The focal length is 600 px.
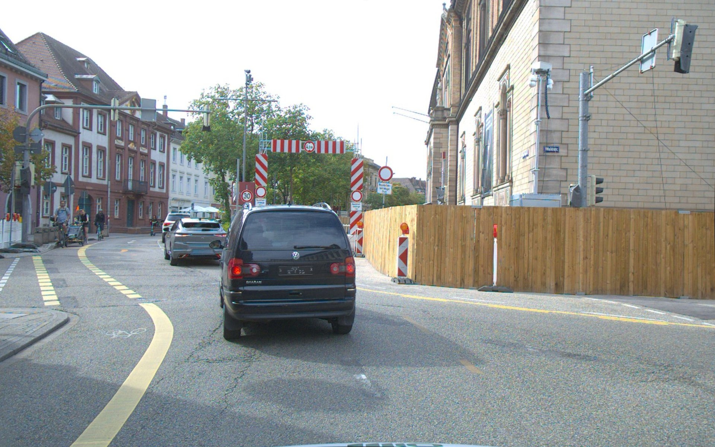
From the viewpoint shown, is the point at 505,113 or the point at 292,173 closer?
the point at 505,113

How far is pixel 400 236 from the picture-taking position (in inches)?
630

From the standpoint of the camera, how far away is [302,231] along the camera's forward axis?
24.3 ft

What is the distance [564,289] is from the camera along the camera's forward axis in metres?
14.5

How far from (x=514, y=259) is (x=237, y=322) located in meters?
9.03

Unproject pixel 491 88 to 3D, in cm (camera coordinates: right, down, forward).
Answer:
(641, -626, 3013)

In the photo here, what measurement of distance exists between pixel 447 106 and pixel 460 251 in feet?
138

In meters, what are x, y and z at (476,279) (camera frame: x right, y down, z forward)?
(2.81, 1.41, 14.98)

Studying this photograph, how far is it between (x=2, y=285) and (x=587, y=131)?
15.9 m

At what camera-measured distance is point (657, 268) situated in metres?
14.5

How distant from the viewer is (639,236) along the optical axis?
14544mm

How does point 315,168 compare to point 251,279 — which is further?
point 315,168

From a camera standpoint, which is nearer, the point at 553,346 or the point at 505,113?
the point at 553,346

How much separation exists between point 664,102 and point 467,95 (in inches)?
780

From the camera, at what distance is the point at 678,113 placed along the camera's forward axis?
19665 millimetres

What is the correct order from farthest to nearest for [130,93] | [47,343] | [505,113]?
[130,93] > [505,113] > [47,343]

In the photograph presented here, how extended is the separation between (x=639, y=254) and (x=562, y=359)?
8556mm

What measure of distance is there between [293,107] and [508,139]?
90.5 feet

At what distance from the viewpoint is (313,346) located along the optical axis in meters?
7.48

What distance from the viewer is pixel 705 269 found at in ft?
47.6

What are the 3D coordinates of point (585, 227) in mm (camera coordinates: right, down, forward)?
(5393, 170, 14564)

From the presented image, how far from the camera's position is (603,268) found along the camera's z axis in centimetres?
1453

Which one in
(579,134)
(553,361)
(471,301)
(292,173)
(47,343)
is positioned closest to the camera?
(553,361)
